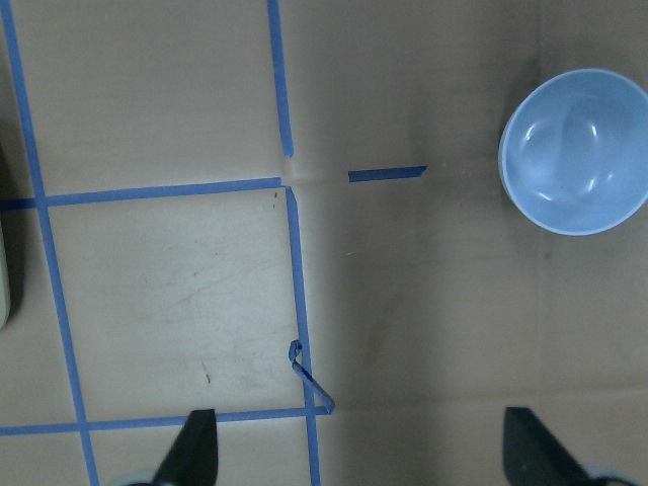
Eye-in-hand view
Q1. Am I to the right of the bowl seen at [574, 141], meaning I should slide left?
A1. No

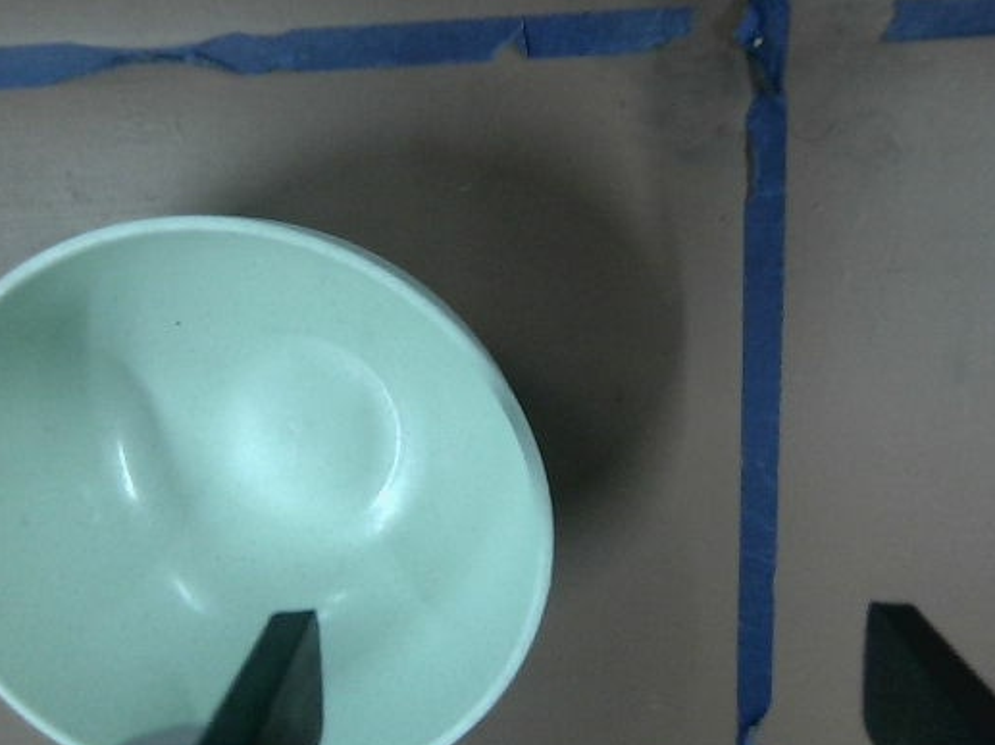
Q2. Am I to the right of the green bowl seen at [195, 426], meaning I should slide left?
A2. Yes

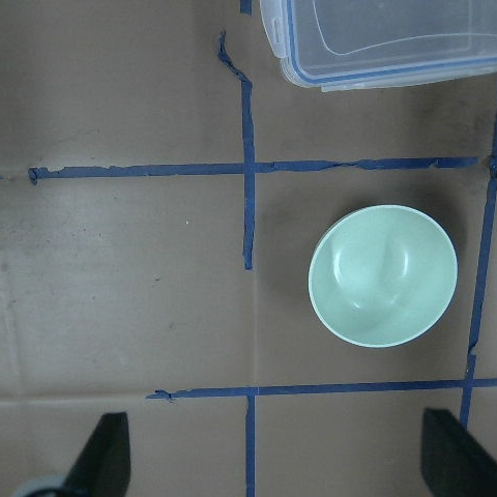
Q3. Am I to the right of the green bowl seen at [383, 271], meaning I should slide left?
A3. No

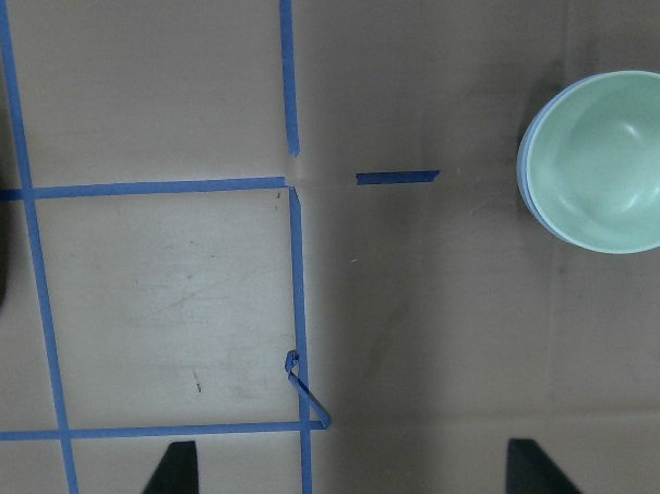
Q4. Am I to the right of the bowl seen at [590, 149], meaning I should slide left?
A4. No

